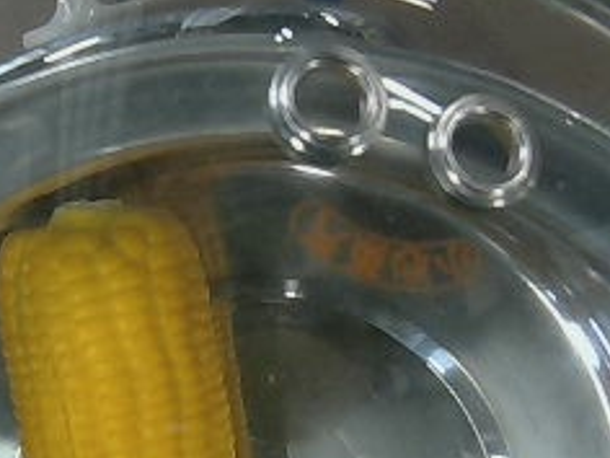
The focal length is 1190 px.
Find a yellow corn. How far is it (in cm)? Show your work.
Location: (115, 342)
Endpoints: (16, 405), (232, 362)
Size in pixels = √((232 − 16)² + (405 − 362)²) = 220 px
Real size ≈ 4.8 cm
Depth = focal length × real size ÷ size in pixels = 1190 × 4.8 ÷ 220 = 26.0 cm
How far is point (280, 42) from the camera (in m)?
0.20
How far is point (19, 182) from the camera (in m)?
0.22
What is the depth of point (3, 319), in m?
0.25
